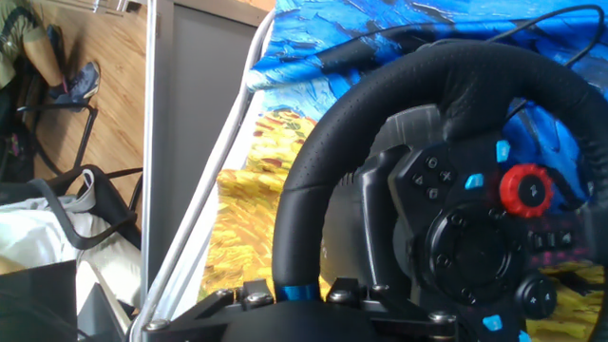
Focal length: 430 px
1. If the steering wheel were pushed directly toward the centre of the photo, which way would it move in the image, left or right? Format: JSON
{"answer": "left"}
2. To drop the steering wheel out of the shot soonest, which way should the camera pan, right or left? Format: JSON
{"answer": "left"}
